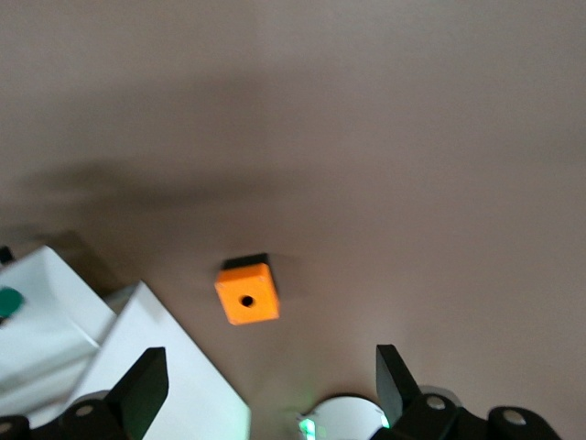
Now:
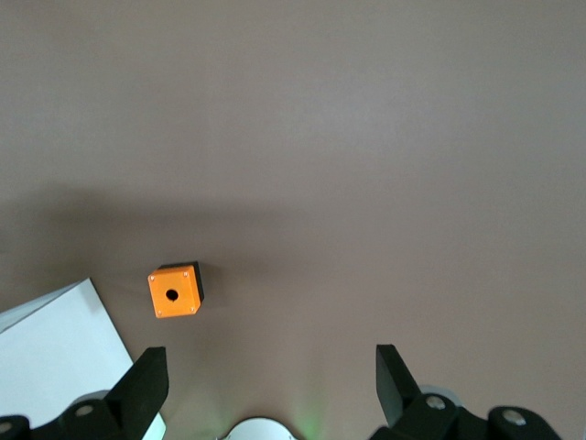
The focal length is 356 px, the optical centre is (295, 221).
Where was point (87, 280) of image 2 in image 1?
[142, 285]
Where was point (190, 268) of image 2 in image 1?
[263, 267]
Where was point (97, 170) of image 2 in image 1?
[125, 157]
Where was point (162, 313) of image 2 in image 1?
[238, 319]
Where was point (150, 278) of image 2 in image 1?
[218, 284]
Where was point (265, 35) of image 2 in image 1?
out of view
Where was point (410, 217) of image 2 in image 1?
[536, 179]
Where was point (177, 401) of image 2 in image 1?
[256, 385]
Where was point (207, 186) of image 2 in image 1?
[270, 164]
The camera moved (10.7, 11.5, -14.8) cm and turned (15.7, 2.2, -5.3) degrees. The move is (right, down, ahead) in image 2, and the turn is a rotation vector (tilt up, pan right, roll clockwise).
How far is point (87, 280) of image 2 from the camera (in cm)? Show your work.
Same point in image 1: (142, 285)
Lens distortion: small
Corrected for the turn = (142, 285) rotated by (-15.7, -2.2, 5.3) degrees = (100, 379)
Parallax in y = 379 - 280 = 99 px
Pixels from centre = 379 - 221 = 158 px
Depth = (focal length * move down - pixels from centre * move ahead) / parallax = (356 * 11.5 - 158 * (-14.8)) / 99 = (4094 - (-2338.4)) / 99 = 6432.4 / 99 = 65.0 cm
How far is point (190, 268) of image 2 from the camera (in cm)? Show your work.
Same point in image 1: (263, 267)
Lens distortion: small
Corrected for the turn = (263, 267) rotated by (-15.7, -2.2, 5.3) degrees = (237, 369)
Parallax in y = 369 - 268 = 101 px
Pixels from centre = 369 - 221 = 148 px
Depth = (focal length * move down - pixels from centre * move ahead) / parallax = (356 * 11.5 - 148 * (-14.8)) / 101 = (4094 - (-2190.4)) / 101 = 6284.4 / 101 = 62.2 cm
